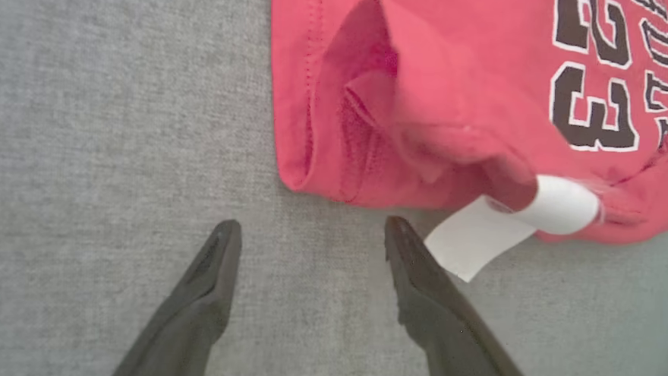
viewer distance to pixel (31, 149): 8.5 cm
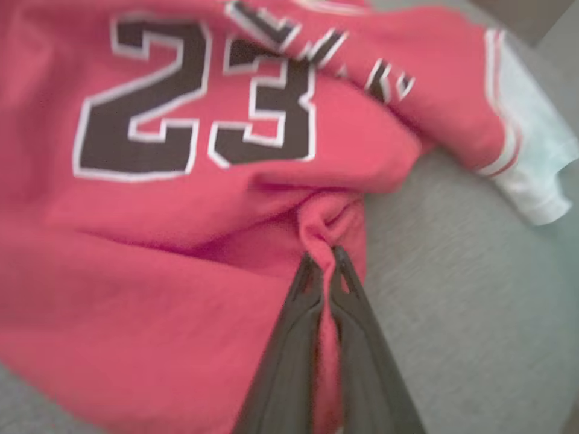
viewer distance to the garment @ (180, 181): 11.9 cm
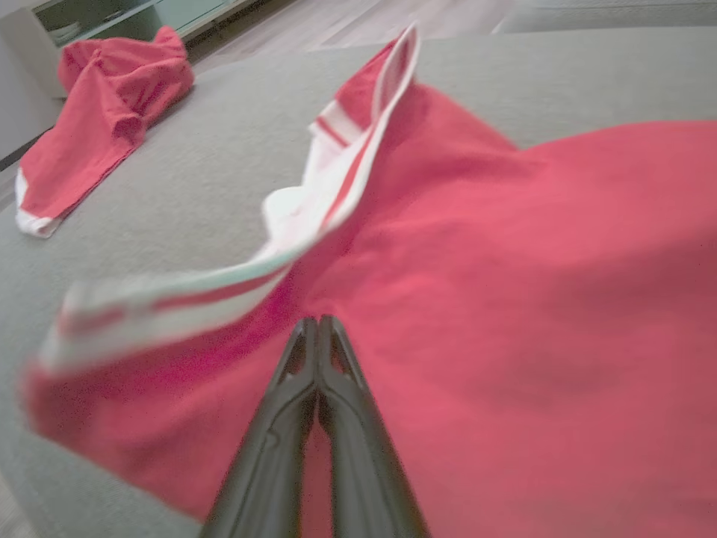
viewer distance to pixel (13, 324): 21.7 cm
